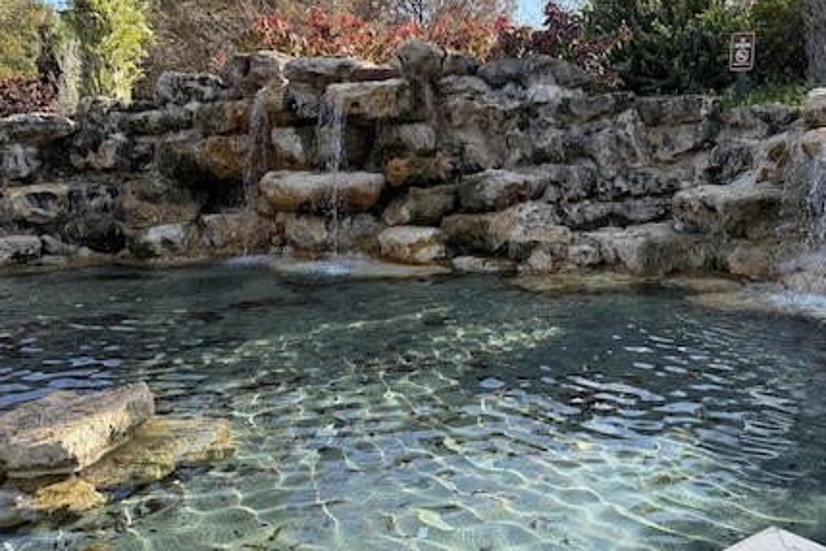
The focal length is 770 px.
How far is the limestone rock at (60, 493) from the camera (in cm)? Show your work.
Edges: (30, 509), (96, 487)
True size ≈ 32.1 cm
Size in pixels = √((96 − 30)² + (509 − 487)²) = 70 px
Depth = focal length × true size / size in pixels = 770 × 32.1 / 70 = 353.1 cm
